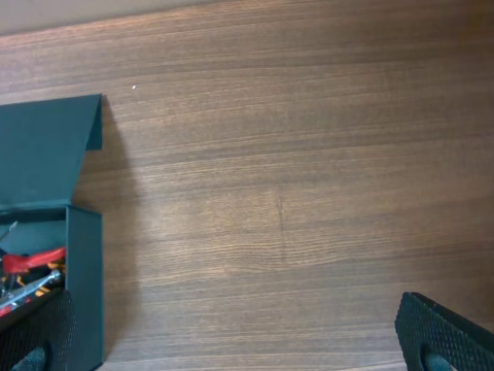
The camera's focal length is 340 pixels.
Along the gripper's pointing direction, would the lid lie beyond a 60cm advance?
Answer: no
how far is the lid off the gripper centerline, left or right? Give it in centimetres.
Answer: Approximately 27cm to the left.
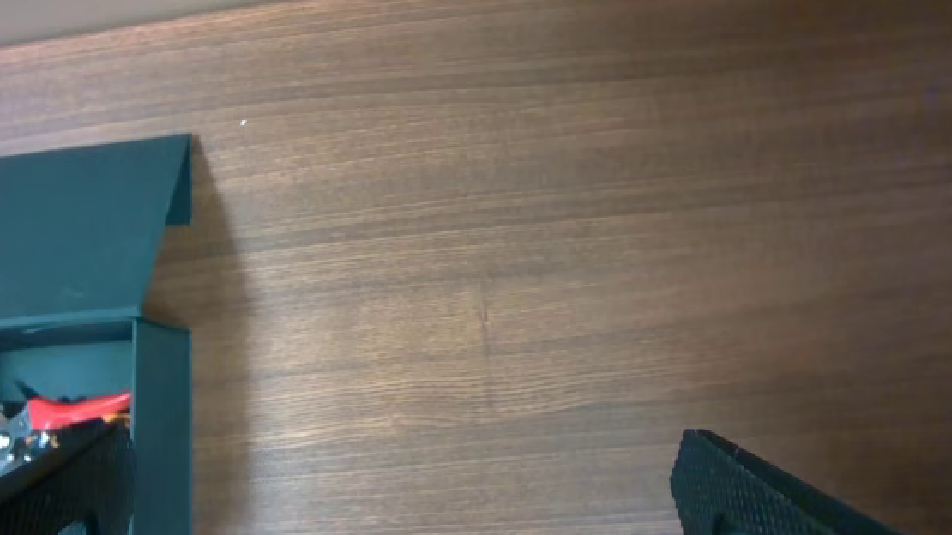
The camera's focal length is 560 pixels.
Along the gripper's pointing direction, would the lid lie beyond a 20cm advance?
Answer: yes
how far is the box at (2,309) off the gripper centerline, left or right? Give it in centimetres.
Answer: Approximately 27cm to the left.
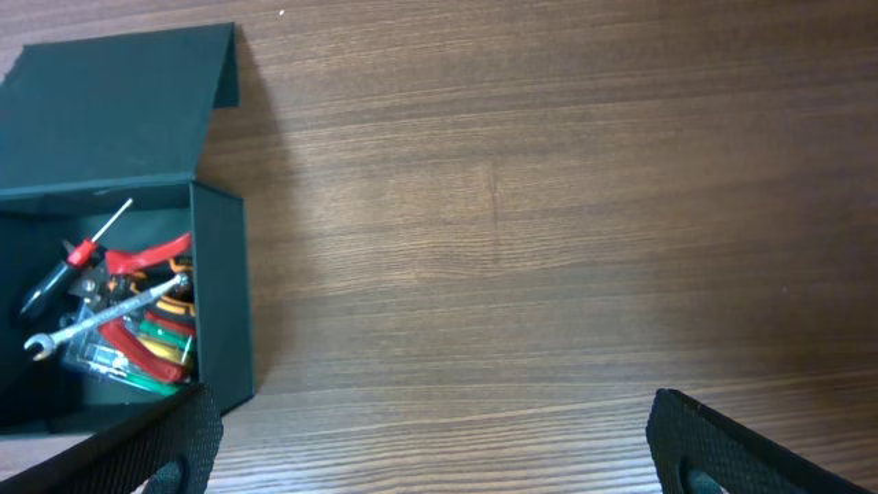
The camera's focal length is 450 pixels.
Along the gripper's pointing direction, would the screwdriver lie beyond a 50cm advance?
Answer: no
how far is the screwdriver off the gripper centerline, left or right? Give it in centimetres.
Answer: Approximately 34cm to the left.
